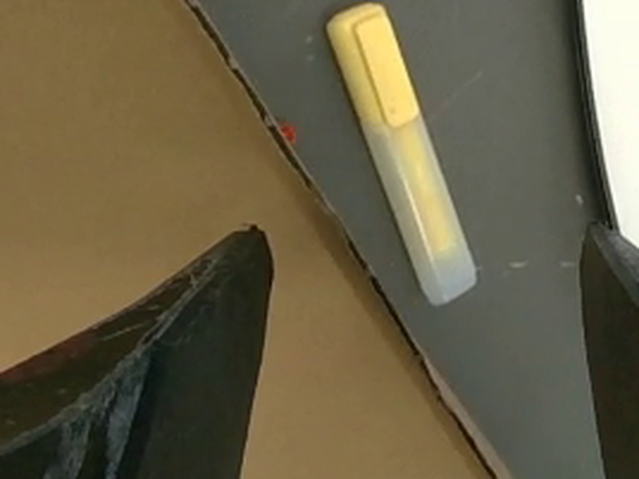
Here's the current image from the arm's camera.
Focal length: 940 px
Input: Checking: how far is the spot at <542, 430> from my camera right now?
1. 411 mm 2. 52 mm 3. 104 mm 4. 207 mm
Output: 1
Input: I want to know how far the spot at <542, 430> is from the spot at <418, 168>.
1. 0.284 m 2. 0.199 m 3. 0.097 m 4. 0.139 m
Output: 4
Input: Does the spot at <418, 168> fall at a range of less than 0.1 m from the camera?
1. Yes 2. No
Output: 2
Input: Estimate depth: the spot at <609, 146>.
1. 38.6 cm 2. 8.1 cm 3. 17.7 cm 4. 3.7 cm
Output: 1
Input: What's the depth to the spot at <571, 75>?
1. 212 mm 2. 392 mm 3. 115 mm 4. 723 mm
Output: 2
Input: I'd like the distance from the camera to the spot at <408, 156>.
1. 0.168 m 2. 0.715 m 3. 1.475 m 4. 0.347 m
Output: 4
